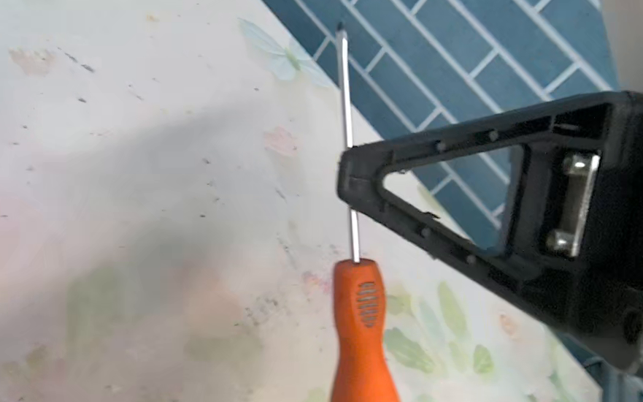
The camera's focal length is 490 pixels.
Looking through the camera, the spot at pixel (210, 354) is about 26 centimetres away.
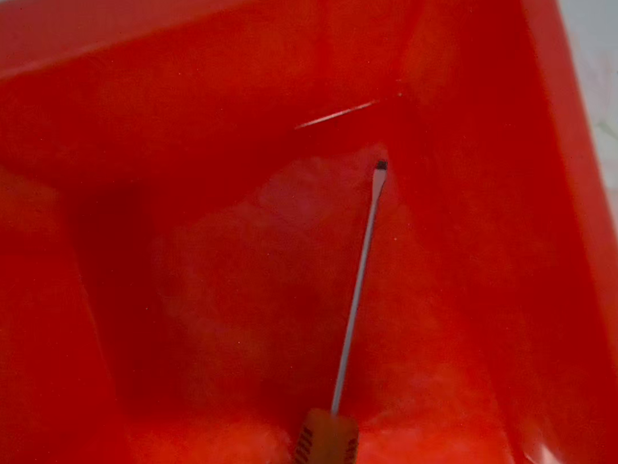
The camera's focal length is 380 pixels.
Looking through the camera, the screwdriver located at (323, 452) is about 10 centimetres away.
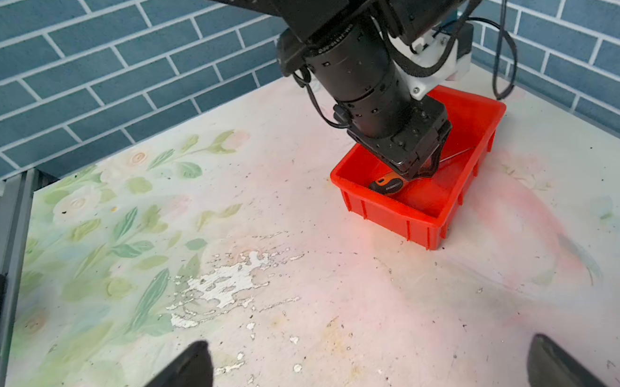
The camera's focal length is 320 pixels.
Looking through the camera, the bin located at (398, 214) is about 30 centimetres away.
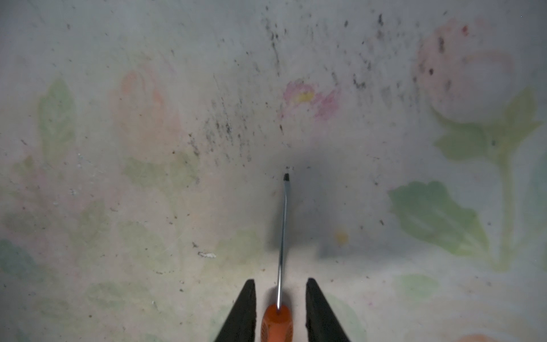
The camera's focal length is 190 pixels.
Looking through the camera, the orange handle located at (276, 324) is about 10 centimetres away.
